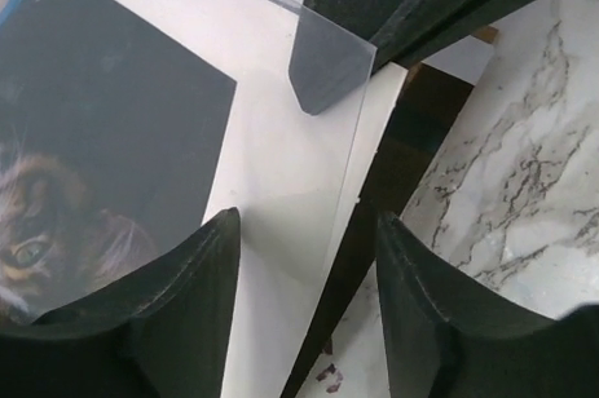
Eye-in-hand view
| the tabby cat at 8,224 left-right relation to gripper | Left. |
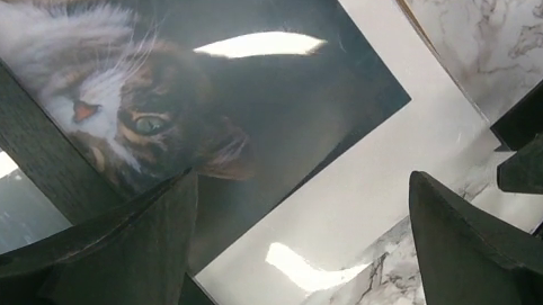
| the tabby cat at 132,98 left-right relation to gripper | Left. |
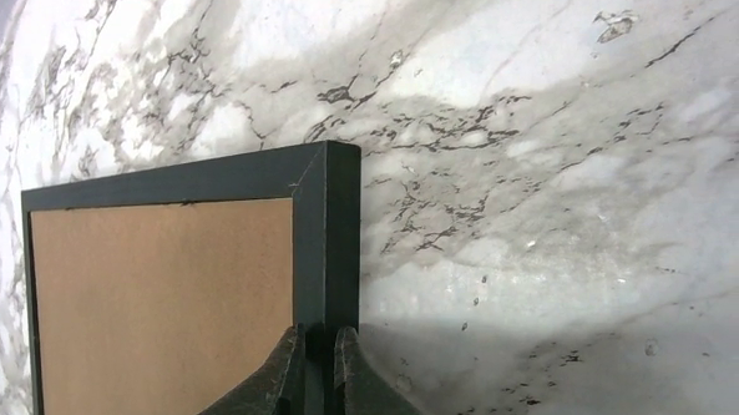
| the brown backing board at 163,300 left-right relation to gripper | Left. |
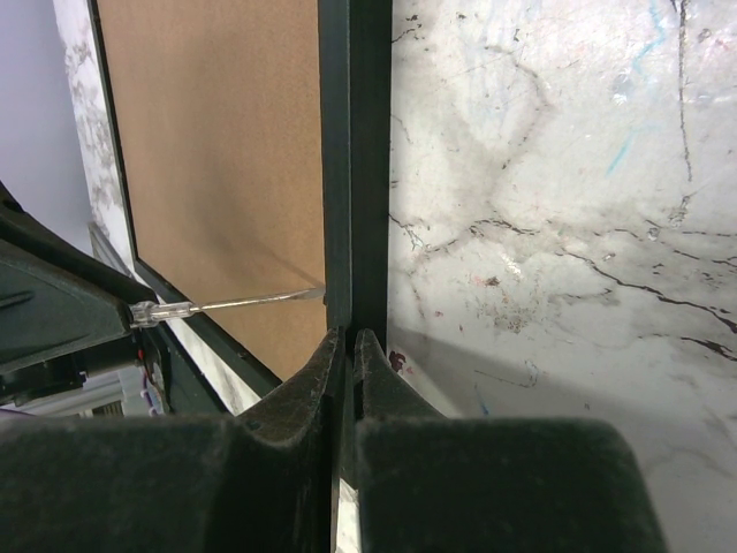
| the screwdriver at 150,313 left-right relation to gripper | Left. |
